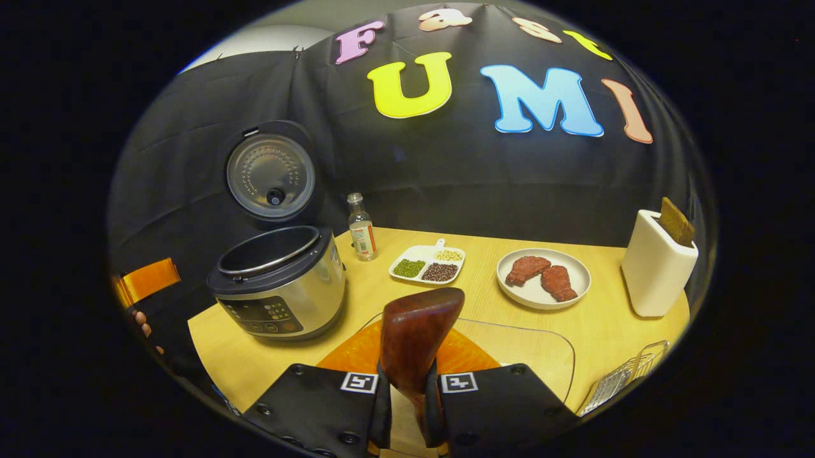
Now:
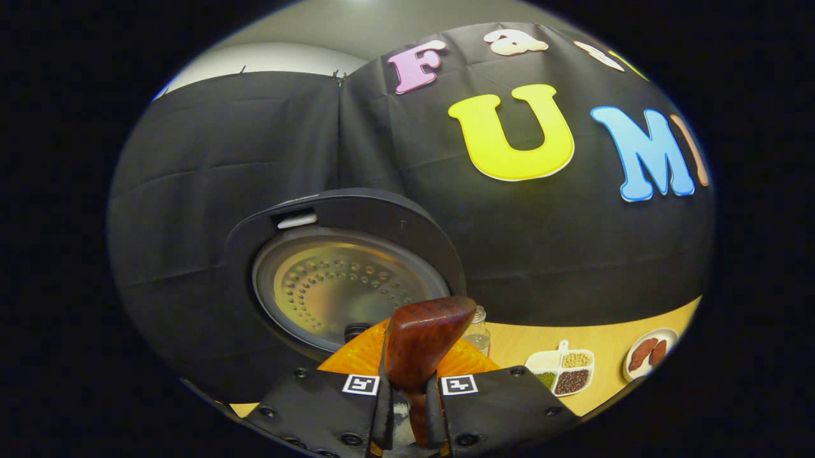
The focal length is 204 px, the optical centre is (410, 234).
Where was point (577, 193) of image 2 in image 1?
[454, 125]
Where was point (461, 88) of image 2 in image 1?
[382, 58]
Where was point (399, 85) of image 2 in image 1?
[339, 58]
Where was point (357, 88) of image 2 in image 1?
[308, 60]
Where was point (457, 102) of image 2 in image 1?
[375, 68]
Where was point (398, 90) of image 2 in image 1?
[337, 61]
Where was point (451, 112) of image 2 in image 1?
[369, 75]
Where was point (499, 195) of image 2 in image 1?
[395, 129]
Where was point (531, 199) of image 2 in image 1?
[416, 131]
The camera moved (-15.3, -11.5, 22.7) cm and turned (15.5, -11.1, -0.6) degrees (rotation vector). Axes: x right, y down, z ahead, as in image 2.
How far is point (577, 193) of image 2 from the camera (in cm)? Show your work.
In image 1: (454, 125)
Lens distortion: too large to triangulate
Depth ≈ 36.1 cm
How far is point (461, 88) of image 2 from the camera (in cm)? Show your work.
In image 1: (382, 58)
Lens distortion: too large to triangulate
Depth ≈ 47.2 cm
